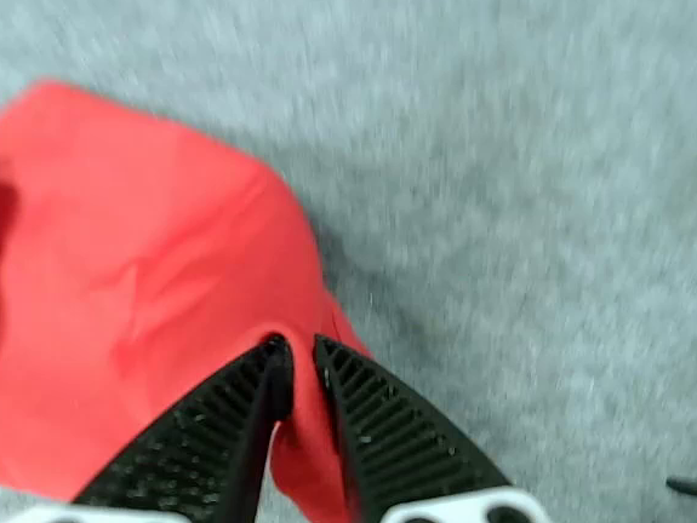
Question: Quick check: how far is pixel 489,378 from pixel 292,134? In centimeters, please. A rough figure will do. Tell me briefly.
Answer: They're about 18 cm apart.

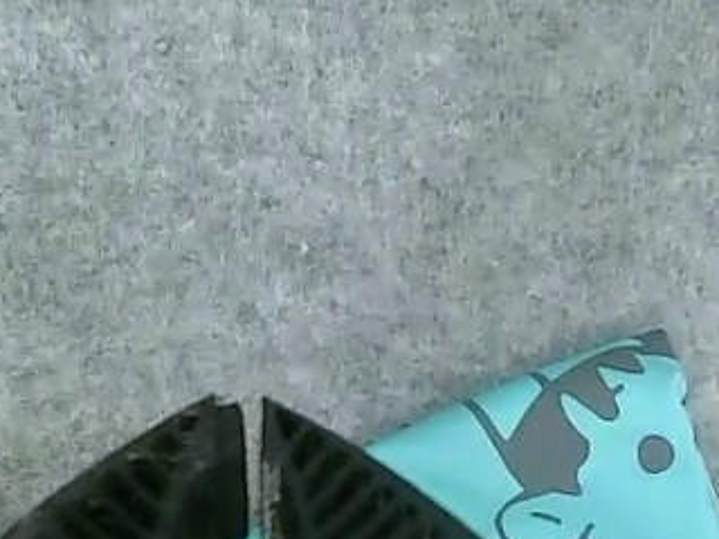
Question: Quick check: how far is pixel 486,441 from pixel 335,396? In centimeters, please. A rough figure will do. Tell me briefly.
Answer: They're about 4 cm apart.

